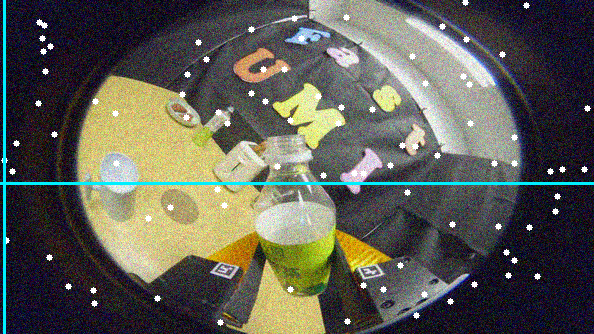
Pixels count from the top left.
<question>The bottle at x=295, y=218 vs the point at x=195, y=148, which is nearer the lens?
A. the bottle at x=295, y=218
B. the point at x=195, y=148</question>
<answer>A</answer>
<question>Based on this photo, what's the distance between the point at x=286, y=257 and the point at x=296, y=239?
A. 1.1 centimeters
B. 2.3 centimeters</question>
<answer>B</answer>
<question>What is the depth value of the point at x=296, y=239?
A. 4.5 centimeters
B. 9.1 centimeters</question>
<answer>B</answer>
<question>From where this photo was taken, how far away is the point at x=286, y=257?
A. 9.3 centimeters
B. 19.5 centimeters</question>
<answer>A</answer>
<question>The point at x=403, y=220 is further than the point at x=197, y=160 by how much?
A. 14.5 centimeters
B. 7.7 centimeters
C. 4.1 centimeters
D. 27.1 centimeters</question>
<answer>D</answer>
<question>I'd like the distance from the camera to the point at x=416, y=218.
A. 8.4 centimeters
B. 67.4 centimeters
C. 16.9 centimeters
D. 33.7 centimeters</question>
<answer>B</answer>
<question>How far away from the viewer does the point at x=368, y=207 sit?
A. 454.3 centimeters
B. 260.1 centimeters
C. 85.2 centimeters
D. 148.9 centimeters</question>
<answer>C</answer>
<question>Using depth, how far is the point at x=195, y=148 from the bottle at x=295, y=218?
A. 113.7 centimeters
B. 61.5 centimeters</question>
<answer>B</answer>
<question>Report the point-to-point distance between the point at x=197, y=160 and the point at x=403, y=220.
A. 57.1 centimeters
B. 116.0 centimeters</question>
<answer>B</answer>
